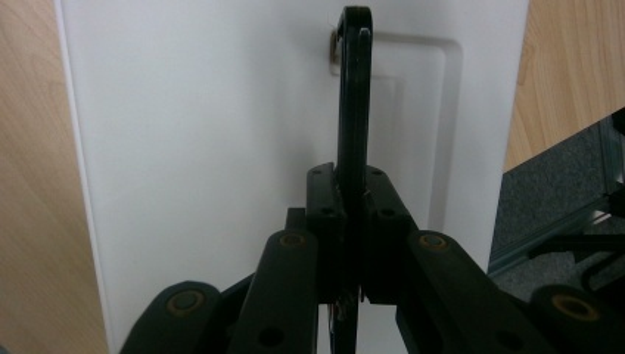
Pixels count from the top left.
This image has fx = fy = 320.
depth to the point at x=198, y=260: 21.2 cm
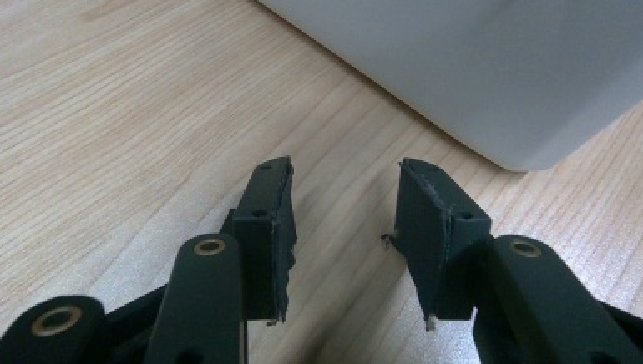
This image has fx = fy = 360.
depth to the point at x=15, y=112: 12.4 cm
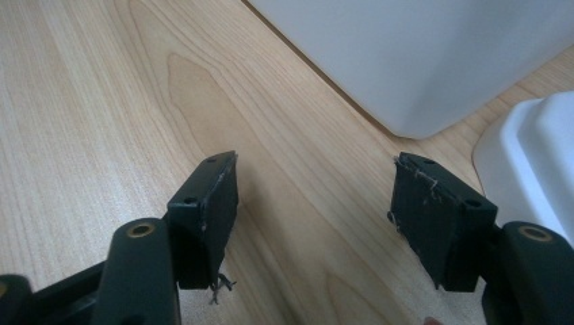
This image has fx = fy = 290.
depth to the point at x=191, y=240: 6.6 cm
